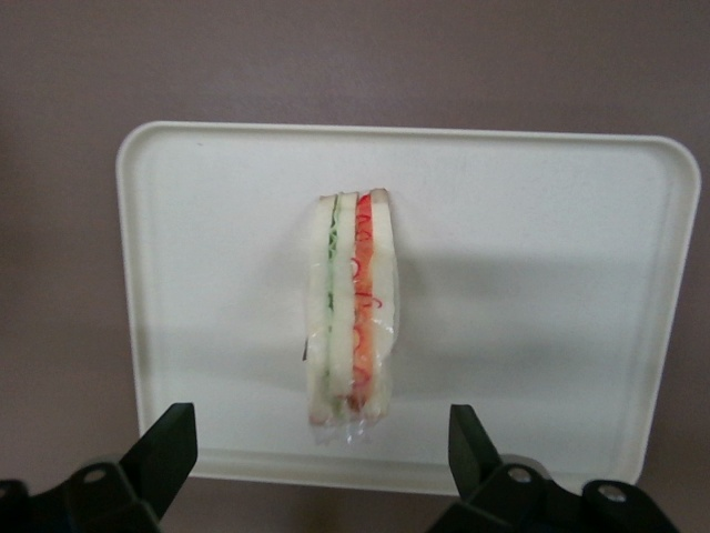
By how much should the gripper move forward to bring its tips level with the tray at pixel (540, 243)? 13.9 cm
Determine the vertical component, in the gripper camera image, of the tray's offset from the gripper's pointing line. up by 4.9 cm
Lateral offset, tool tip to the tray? right by 13.8 cm
